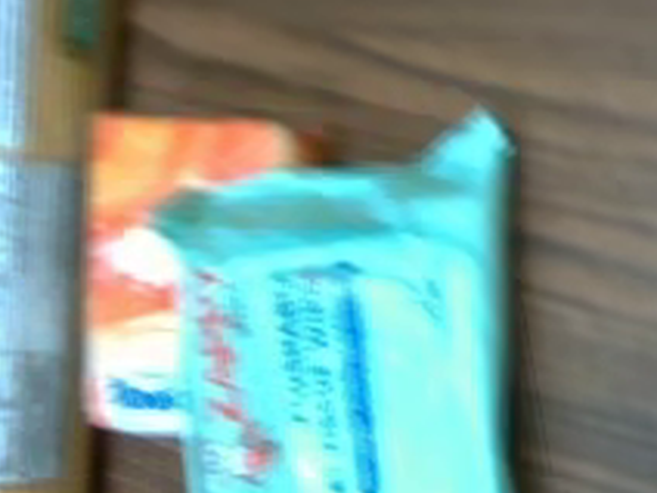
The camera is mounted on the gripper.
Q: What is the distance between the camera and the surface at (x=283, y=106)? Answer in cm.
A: That's 25.7 cm.
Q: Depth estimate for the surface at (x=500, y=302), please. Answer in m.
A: Around 0.208 m.
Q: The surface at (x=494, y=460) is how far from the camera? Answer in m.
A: It's roughly 0.205 m from the lens.
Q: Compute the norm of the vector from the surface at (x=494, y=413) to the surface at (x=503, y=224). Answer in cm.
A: Just about 4.0 cm.
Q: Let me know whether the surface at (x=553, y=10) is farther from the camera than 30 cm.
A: no
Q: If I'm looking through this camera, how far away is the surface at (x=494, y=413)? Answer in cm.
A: Roughly 20.5 cm from the viewpoint.
